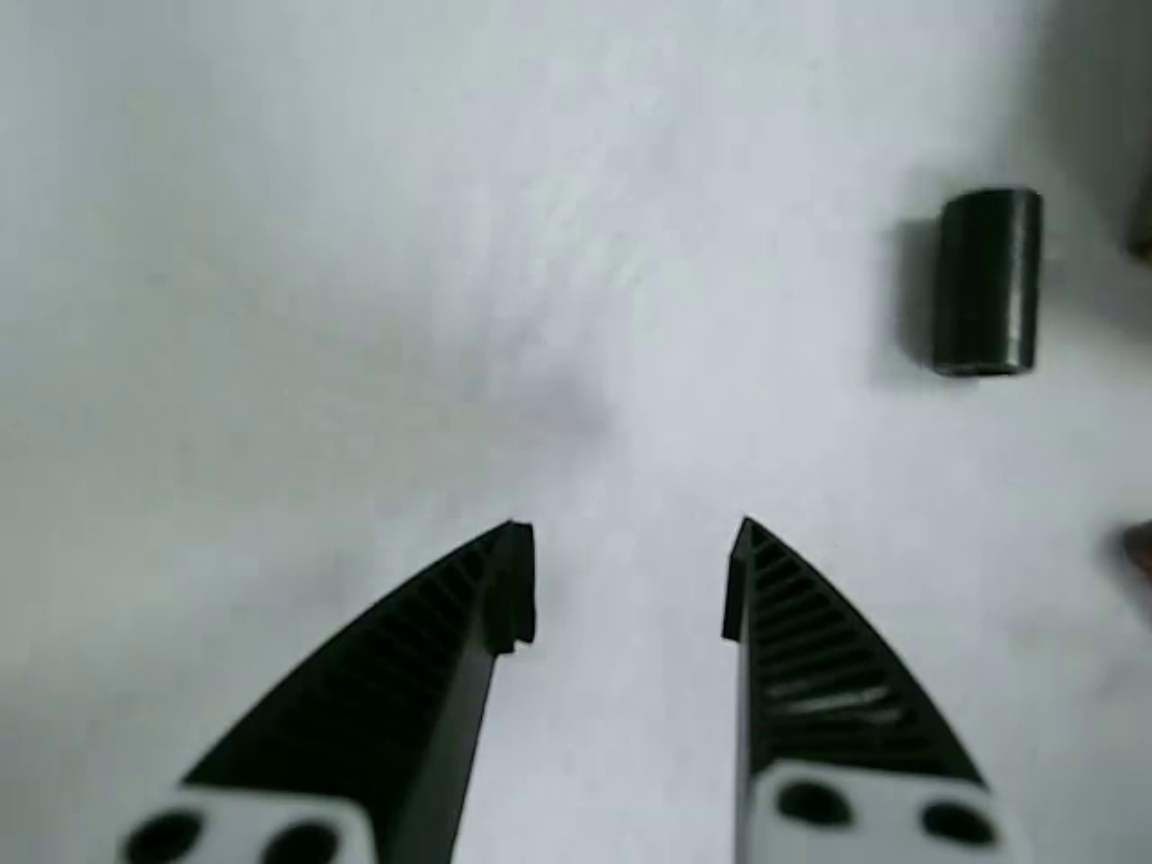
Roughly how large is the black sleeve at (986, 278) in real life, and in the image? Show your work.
Physical span: about 3.7 cm
Endpoints: (981, 376), (991, 187)
Apparent span = sqrt((991 - 981)^2 + (376 - 187)^2) = 189 px
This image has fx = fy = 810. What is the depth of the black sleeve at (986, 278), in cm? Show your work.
Depth = focal length * physical span / apparent span = 810 * 3.7 / 189 = 15.9 cm
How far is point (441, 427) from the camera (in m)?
0.17
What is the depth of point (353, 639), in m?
0.10
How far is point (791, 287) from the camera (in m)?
0.18
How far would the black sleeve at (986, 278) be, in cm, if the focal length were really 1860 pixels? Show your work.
Depth = focal length * physical span / apparent span = 1860 * 3.7 / 189 = 36.4 cm
